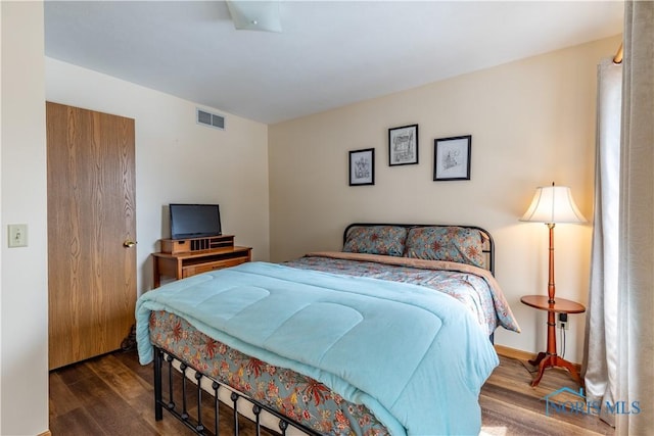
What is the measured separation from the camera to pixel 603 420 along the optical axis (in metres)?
1.70

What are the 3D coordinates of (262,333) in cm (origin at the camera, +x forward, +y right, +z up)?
(114, -24, -44)

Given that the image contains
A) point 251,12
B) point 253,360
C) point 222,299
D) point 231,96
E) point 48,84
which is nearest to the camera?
point 253,360

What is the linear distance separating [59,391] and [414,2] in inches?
134

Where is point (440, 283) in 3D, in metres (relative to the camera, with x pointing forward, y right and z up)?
(1.88, 0.71, -0.41)

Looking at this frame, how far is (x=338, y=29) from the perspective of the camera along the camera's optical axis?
2.08 meters

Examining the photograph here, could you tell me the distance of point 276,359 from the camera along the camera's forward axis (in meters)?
1.06

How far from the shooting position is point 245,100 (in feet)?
11.1

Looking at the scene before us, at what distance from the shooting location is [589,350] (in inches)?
75.5

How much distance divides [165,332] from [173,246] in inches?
58.9

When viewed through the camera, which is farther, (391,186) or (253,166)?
(253,166)

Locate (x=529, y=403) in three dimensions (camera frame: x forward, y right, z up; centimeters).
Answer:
(186, 125, -114)

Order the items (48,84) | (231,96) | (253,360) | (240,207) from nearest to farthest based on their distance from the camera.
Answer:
(253,360) < (48,84) < (231,96) < (240,207)

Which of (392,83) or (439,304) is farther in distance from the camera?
(392,83)

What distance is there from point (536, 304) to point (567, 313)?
0.73 feet

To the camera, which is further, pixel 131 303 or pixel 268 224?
pixel 268 224

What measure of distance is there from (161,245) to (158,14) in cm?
205

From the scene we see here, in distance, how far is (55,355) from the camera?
2.28 metres

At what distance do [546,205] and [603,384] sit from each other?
3.71 feet

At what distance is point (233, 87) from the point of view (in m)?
3.03

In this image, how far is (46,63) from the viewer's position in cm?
240

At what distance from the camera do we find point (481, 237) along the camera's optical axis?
2.58m

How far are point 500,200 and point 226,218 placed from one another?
3013mm
